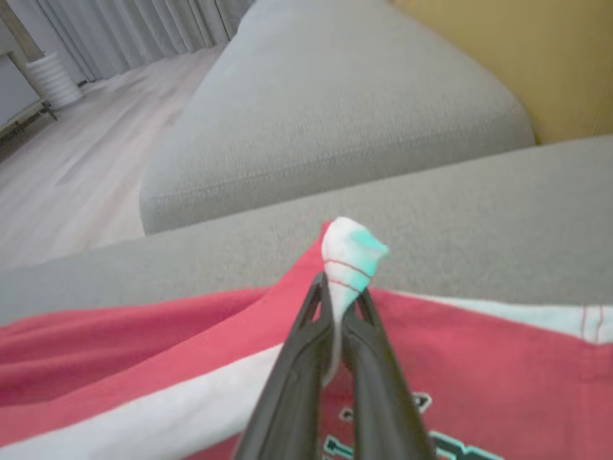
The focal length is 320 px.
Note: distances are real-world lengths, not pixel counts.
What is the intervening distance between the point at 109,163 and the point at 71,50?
2.416m

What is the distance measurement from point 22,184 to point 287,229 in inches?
77.77

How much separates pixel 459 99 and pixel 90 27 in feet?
12.208

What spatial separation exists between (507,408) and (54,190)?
1.822m

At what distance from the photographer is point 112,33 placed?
3045 millimetres

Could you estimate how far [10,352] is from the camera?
14.9 centimetres

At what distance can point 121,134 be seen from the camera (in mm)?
1806

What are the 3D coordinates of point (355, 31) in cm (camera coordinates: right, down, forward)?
(10.5, -42.1, 69.2)

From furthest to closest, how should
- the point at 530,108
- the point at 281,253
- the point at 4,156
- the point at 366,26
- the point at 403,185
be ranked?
the point at 4,156, the point at 366,26, the point at 530,108, the point at 403,185, the point at 281,253

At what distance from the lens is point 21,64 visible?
89.47 inches

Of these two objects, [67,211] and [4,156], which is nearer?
[67,211]

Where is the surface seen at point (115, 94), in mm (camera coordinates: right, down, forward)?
(-1428, -1012, 2550)

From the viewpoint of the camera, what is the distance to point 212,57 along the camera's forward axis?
2.696m

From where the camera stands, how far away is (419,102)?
15.83 inches

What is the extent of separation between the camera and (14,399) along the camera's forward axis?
0.139 metres

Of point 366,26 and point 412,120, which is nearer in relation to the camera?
point 412,120

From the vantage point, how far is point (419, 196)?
240 millimetres

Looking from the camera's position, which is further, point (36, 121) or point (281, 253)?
point (36, 121)

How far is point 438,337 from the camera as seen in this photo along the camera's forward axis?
0.440ft

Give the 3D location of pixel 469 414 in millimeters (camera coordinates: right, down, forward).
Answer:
(60, 69, 107)

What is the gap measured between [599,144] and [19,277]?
0.528 m

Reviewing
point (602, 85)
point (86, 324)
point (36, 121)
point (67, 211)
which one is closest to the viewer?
point (86, 324)

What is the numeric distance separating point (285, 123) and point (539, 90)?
1.090 feet
